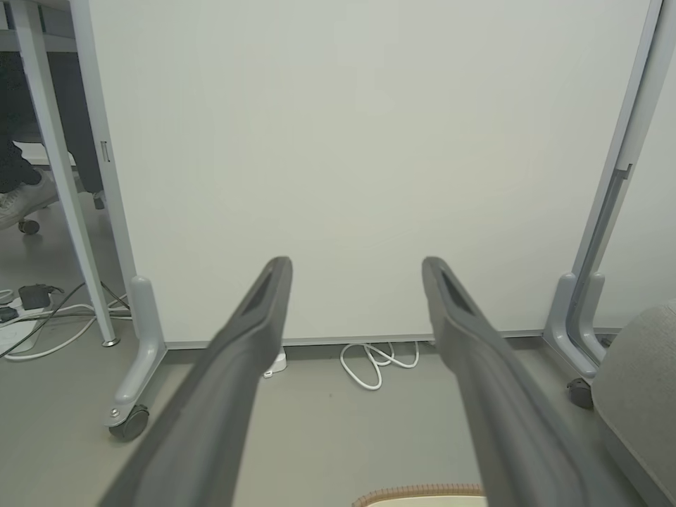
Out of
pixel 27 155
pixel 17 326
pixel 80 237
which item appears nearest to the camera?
pixel 80 237

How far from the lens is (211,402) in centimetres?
6.5

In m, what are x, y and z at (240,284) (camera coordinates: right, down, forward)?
(-0.202, 0.066, 0.743)

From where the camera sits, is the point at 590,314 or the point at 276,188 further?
the point at 590,314

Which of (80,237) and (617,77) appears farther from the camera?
(80,237)

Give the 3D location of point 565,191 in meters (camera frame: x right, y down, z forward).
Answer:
(0.486, -0.131, 0.683)

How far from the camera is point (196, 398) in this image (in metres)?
0.065

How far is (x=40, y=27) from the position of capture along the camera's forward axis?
0.685 metres

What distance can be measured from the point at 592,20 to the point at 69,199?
1115 millimetres

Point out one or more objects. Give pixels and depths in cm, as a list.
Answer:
- table leg (58, 170): 76.0 cm

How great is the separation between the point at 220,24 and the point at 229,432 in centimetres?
64.9

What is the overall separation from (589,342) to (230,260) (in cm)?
87.4

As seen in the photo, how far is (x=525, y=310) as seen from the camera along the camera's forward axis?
80.8 cm

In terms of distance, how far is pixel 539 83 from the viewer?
1.946 feet

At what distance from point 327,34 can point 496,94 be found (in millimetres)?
320

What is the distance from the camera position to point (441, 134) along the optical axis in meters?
0.627

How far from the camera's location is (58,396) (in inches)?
29.71

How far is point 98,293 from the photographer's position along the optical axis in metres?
0.863
